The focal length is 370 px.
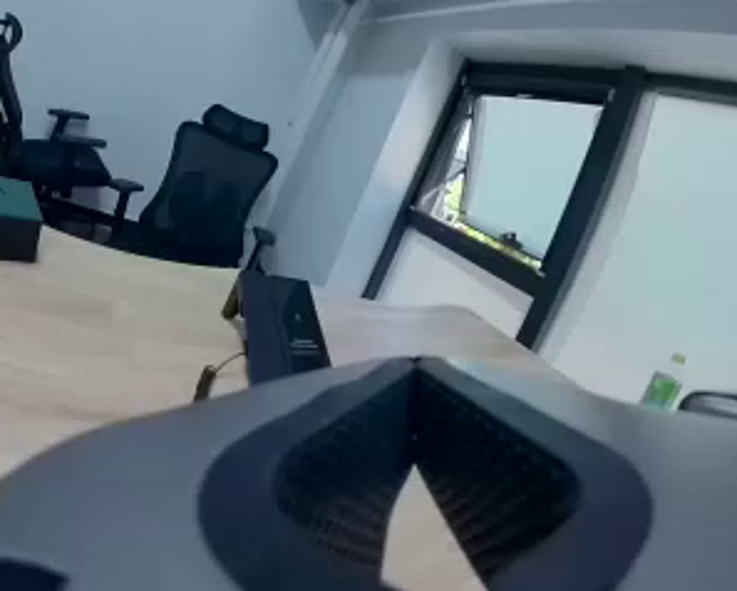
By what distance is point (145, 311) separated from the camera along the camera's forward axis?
1.677 ft

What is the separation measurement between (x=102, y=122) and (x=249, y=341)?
7.008 feet

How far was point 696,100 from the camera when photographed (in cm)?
85.3

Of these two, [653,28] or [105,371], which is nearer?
[105,371]

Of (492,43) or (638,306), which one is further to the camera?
(492,43)

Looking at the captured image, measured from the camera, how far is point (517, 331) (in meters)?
1.372

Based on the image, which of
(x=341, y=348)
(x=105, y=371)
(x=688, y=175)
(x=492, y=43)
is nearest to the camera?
(x=105, y=371)

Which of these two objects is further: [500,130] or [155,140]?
[155,140]

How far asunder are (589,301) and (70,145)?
2264 millimetres

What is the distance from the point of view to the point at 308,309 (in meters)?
0.575

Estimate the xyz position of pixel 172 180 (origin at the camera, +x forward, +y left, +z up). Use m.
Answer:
(1.529, 0.882, 0.466)

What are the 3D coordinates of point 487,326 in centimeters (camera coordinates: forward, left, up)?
(110.7, -34.9, -10.2)

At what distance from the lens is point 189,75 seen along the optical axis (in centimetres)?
187.8

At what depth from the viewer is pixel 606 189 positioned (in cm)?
109.1

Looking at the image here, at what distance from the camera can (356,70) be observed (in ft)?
6.474

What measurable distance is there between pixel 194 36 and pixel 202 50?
10.0cm

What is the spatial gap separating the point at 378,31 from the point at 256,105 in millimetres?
927

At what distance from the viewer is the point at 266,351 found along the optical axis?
490mm

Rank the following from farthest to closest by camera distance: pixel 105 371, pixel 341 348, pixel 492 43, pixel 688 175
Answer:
pixel 492 43
pixel 688 175
pixel 341 348
pixel 105 371

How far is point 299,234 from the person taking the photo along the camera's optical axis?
215.2cm

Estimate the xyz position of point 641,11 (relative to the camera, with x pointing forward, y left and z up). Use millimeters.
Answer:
(725, -829, 801)

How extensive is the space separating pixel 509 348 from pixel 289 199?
178.7 cm

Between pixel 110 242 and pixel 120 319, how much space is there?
898mm
